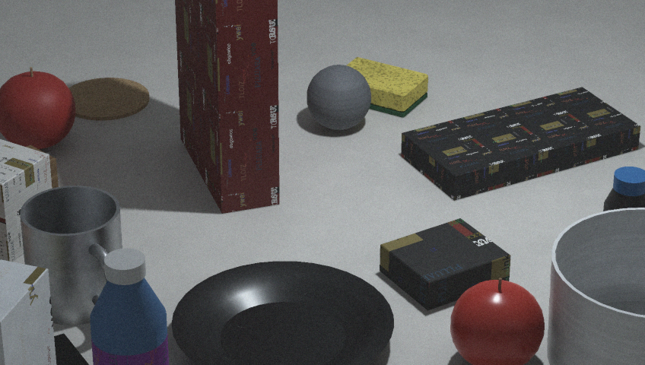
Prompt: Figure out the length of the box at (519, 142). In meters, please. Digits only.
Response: 0.23

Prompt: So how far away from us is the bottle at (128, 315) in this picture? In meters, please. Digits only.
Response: 1.28

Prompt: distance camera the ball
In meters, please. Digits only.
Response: 1.76

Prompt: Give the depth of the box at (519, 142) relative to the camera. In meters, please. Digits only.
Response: 1.72

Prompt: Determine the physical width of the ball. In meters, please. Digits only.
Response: 0.07

